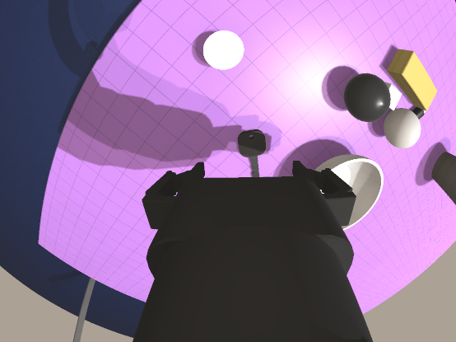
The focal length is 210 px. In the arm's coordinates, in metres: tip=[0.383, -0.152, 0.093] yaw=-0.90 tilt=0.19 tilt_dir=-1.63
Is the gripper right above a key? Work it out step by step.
Key: pixel (252, 147)
Going straight down, the gripper lands at: (244, 154)
Offset right in the picture ≈ 0.007 m
Offset up in the picture ≈ 0.007 m
Picture right, in the arm's axes = (cos(yaw), sin(yaw)) = (cos(-0.90), sin(-0.90)) = (0.622, -0.783)
Picture up, in the arm's axes = (-sin(yaw), cos(yaw)) = (0.783, 0.622)
Move = offset right * picture right + offset up * picture up = 0.007 * (0.622, -0.783) + 0.007 * (0.783, 0.622) = (0.010, -0.001) m
Target = tip + move = (0.383, -0.152) + (0.010, -0.001) = (0.393, -0.153) m
Distance to move = sqrt(0.010^2 + (-0.001)^2) = 0.010 m
Lined up (within 0.02 m)? 0.010 < 0.02, so yes
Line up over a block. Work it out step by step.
Block: pixel (412, 78)
Going straight down, the gripper lands at: (244, 154)
Offset right in the picture ≈ 0.164 m
Offset up in the picture ≈ 0.081 m
Picture right, in the arm's axes = (cos(yaw), sin(yaw)) = (cos(-0.90), sin(-0.90)) = (0.622, -0.783)
Picture up, in the arm's axes = (-sin(yaw), cos(yaw)) = (0.783, 0.622)
Move = offset right * picture right + offset up * picture up = 0.164 * (0.622, -0.783) + 0.081 * (0.783, 0.622) = (0.165, -0.078) m
Target = tip + move = (0.383, -0.152) + (0.165, -0.078) = (0.548, -0.230) m
Distance to move = sqrt(0.165^2 + (-0.078)^2) = 0.183 m
Lined up already (within 0.02 m)? 0.183 >= 0.02, so no
